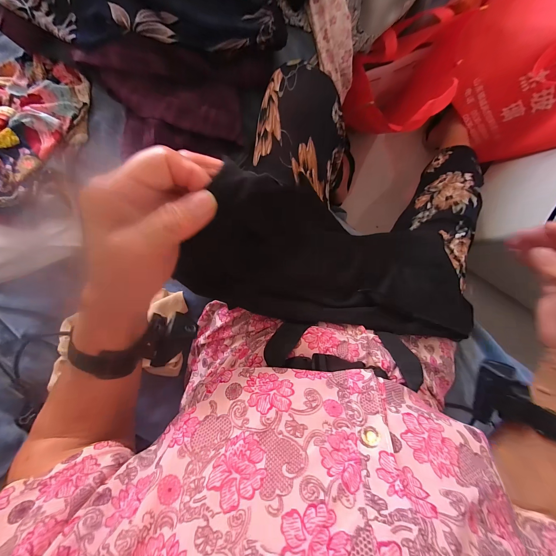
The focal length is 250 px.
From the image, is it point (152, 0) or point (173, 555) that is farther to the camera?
point (152, 0)

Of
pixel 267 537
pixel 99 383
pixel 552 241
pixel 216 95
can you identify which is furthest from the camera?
pixel 216 95

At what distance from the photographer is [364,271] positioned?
0.375 metres

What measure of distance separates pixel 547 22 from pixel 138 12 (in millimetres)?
751

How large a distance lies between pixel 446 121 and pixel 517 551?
865 mm

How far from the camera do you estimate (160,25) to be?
288 millimetres

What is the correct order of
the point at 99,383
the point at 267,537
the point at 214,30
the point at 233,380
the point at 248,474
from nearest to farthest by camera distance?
the point at 267,537 < the point at 248,474 < the point at 233,380 < the point at 99,383 < the point at 214,30

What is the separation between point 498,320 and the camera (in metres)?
0.745

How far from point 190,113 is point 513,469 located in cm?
59.4

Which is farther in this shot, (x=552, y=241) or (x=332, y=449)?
(x=552, y=241)

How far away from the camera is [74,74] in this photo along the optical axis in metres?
0.344

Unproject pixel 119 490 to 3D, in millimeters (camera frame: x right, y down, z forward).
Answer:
(-114, 153, 176)

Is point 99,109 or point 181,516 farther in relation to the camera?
point 99,109

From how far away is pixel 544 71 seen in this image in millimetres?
508

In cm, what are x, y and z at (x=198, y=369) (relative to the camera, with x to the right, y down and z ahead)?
(-11.5, 13.3, 35.5)

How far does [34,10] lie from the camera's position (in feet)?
0.998

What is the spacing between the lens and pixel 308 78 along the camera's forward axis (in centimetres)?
34.9

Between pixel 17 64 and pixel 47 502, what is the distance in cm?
53.4

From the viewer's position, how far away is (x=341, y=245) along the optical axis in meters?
0.375

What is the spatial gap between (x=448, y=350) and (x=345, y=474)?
31.5cm

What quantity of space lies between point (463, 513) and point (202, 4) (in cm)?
50.6

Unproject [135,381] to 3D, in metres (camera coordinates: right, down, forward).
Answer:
(-0.161, 0.117, 0.278)

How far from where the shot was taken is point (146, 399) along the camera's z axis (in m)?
0.368
